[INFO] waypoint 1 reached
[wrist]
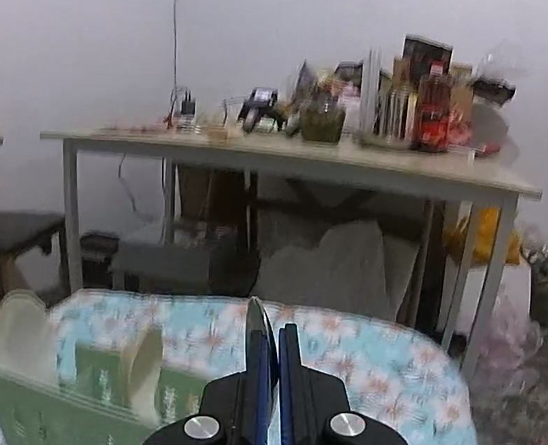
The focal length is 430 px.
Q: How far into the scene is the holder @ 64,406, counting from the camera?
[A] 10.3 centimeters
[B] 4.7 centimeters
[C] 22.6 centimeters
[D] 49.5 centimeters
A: C
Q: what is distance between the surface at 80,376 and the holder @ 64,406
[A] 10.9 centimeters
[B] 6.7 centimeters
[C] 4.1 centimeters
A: B
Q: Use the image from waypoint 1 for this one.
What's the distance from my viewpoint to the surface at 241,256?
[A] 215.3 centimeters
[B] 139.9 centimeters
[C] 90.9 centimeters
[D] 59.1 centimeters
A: B
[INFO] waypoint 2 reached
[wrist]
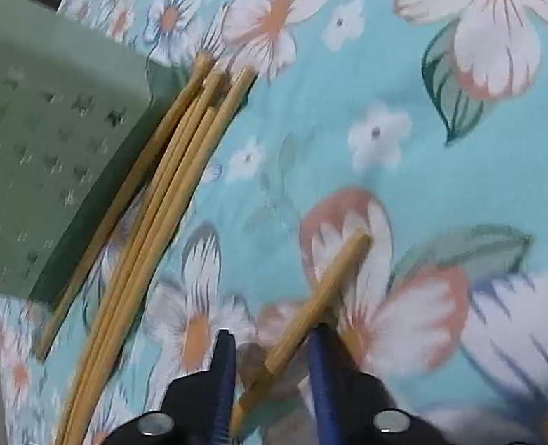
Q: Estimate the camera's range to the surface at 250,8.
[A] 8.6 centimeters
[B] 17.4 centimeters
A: B
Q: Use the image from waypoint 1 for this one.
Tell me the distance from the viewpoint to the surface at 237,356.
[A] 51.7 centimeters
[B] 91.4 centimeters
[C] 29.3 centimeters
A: A
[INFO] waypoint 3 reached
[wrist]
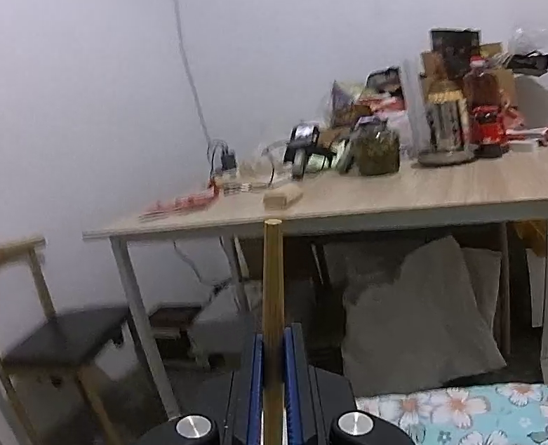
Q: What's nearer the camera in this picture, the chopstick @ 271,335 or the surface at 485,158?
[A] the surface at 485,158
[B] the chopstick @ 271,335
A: B
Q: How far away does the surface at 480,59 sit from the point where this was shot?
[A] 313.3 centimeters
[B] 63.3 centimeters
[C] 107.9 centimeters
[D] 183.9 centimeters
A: C
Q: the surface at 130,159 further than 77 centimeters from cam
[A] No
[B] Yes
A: B
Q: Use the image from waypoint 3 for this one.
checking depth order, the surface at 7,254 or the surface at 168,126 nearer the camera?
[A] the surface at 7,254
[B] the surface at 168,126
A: A
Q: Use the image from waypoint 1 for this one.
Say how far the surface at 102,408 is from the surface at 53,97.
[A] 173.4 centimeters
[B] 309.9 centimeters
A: A
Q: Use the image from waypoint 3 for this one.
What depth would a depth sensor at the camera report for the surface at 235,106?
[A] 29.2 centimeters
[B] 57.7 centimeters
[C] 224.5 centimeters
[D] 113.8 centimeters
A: C
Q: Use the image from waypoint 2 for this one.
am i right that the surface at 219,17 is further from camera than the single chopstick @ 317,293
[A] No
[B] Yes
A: B
